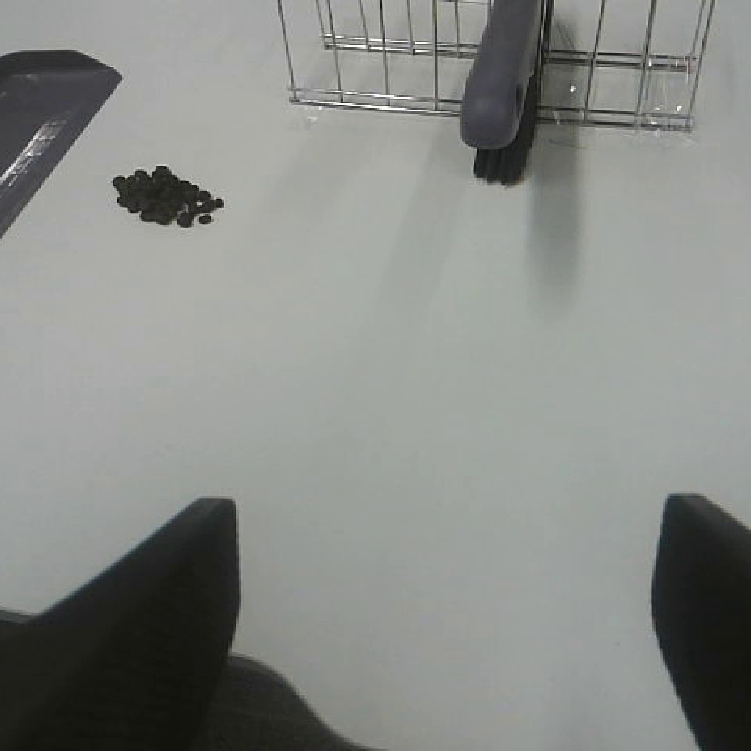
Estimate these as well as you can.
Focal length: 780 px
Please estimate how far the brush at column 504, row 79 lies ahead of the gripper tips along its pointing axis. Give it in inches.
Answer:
11.1
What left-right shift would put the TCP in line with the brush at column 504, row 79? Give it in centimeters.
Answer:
right 3.3
